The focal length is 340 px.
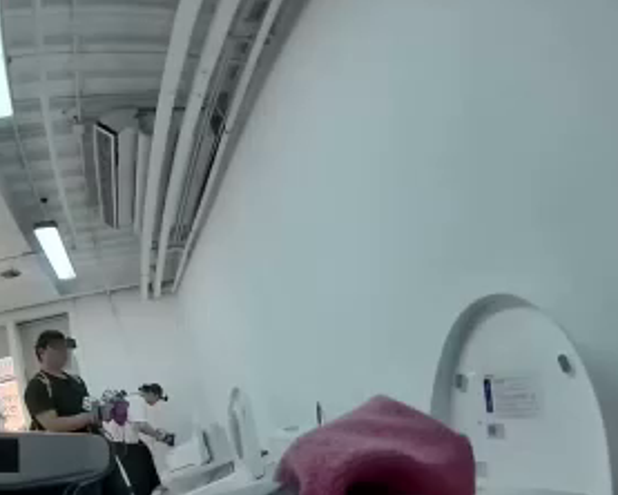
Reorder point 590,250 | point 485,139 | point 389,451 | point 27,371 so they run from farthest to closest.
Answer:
point 27,371 > point 485,139 > point 590,250 > point 389,451

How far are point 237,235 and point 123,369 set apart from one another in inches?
116.16

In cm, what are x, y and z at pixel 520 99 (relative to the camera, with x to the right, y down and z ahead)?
(51.8, -39.3, 75.8)

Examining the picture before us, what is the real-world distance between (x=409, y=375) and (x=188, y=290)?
318.6 centimetres

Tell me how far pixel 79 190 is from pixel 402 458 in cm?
315.7

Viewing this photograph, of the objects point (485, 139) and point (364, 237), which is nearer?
point (485, 139)

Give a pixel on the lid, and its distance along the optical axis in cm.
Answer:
[518,418], 58.8 cm

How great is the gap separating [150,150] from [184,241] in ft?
4.760

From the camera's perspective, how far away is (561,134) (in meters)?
0.681

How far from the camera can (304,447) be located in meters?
0.095

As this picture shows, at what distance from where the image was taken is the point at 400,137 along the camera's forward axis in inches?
43.82

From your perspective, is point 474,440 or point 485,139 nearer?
point 474,440

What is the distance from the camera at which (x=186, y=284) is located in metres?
3.876

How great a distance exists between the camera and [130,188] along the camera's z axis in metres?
2.535

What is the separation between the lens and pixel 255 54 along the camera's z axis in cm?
168.6

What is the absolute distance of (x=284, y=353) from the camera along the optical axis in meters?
1.914

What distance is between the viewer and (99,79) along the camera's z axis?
5.895ft

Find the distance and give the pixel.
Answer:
(56,393)

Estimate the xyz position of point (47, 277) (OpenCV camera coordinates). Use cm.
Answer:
(-301.1, 22.1, 339.0)
